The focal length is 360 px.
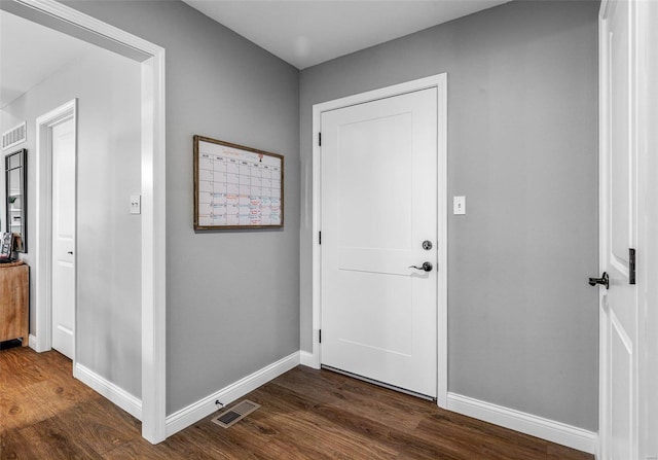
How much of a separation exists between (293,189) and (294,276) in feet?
2.31

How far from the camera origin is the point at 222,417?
2215 mm

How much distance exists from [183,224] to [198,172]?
0.33 metres

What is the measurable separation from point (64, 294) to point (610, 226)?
3965 millimetres

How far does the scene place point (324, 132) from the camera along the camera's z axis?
2.85 meters

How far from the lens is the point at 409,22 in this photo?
7.51 ft

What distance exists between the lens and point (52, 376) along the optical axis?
2.79 m

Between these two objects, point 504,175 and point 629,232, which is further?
point 504,175

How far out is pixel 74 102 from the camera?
2.77 meters

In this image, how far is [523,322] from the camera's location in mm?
2053

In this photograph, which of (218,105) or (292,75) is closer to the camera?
(218,105)

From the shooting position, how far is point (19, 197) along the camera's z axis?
3600 millimetres

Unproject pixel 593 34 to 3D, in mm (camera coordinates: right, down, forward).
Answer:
(1344, -992, 1844)

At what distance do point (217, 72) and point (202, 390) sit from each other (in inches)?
78.5

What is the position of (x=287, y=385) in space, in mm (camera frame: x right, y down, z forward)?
(-303, 1128, 2639)

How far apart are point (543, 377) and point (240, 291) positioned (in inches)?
74.7

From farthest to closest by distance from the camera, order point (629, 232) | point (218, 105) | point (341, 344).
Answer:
point (341, 344)
point (218, 105)
point (629, 232)

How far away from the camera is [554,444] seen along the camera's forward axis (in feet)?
6.38

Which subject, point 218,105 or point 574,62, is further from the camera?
point 218,105

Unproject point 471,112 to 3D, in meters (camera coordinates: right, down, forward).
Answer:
(0.87, -0.71, 2.21)

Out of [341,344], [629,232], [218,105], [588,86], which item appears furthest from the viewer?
[341,344]

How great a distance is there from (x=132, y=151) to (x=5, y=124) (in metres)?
2.93

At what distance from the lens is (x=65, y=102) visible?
2914 mm
